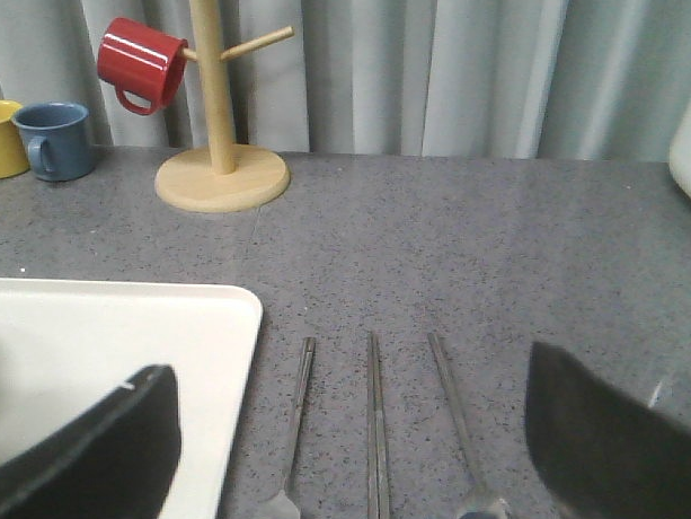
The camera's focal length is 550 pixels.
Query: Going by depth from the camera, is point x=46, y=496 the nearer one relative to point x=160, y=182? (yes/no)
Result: Yes
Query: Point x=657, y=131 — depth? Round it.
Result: About 27 in
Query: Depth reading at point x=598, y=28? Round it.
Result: About 25 in
